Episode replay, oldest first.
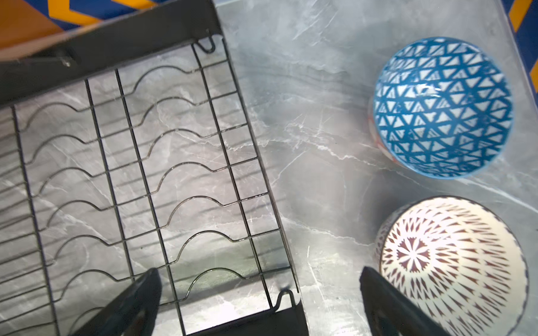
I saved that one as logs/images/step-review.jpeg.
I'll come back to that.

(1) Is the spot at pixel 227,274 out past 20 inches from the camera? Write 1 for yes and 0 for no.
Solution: 0
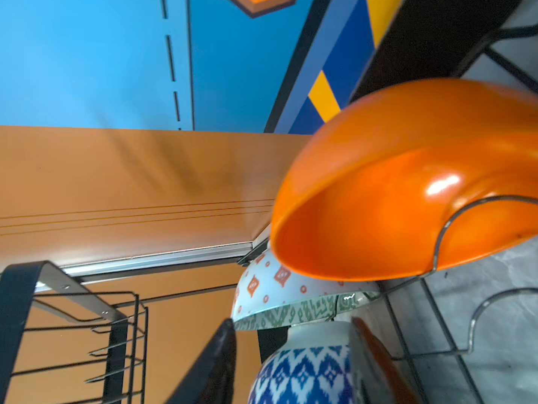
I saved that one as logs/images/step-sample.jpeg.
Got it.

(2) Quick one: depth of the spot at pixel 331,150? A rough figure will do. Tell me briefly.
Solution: Roughly 3 inches.
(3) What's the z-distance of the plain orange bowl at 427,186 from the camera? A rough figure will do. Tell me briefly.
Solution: Looks like 4 inches.
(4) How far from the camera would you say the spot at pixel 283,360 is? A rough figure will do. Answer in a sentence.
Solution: It's 6 inches away.
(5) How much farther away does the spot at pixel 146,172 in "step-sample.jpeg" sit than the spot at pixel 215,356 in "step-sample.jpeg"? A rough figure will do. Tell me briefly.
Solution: Roughly 9 inches farther from the camera.
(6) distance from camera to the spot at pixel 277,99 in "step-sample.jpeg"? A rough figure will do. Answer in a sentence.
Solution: Its depth is about 8 inches.
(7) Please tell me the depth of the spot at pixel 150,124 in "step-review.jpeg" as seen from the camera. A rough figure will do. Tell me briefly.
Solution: Looks like 9 inches.
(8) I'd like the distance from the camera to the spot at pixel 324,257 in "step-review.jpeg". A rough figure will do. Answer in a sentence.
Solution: The depth is 9 inches.
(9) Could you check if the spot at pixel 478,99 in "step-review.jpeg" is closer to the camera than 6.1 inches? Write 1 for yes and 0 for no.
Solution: 0
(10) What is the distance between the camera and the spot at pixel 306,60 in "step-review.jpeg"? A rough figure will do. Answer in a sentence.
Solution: It's roughly 9 inches from the lens.
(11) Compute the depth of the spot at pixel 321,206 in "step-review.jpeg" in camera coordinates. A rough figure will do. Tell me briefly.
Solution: Estimated at 9 inches.
